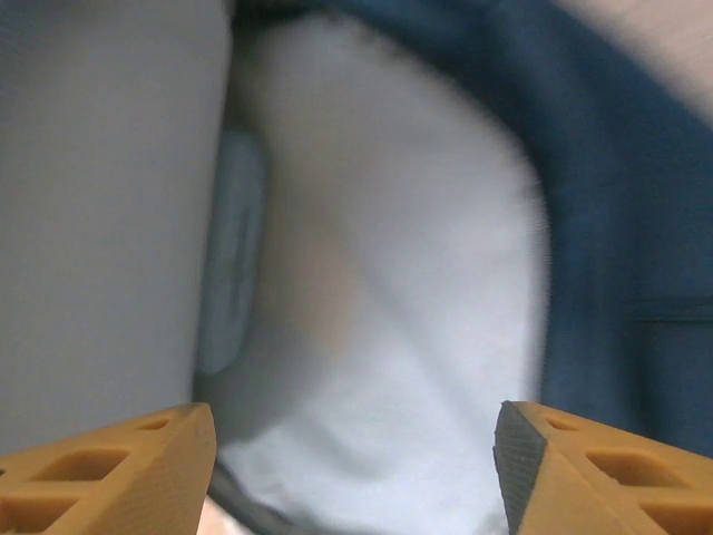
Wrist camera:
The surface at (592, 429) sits 7.7 cm from the camera.
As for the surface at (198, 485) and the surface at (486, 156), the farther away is the surface at (486, 156).
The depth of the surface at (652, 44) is 16.1 cm.
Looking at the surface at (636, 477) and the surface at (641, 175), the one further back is the surface at (641, 175).
